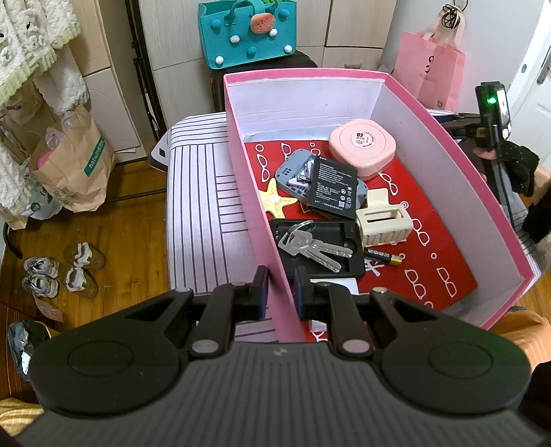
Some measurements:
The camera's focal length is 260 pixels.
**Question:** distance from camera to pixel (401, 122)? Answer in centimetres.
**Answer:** 28.0

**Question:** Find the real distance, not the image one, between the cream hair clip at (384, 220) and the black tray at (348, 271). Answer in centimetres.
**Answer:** 6.9

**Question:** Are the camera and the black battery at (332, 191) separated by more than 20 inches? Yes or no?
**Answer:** no

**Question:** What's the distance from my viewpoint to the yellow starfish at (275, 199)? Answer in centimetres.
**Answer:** 26.8

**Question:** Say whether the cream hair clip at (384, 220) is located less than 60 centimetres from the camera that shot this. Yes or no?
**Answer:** yes

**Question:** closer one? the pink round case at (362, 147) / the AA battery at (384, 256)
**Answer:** AA battery

